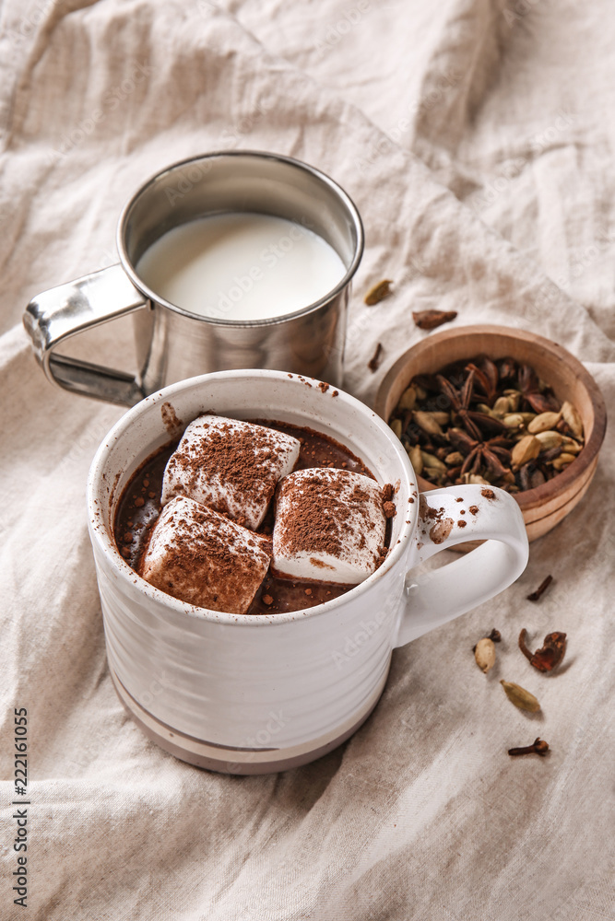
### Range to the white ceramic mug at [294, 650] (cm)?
36.9

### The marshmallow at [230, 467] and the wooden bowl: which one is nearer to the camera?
marshmallow

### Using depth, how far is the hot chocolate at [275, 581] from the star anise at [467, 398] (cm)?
14.2

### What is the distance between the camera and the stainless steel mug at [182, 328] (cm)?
44.7

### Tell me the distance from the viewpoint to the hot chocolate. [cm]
38.5

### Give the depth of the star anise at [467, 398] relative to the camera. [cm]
49.8

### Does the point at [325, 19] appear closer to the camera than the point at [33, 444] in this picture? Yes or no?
no

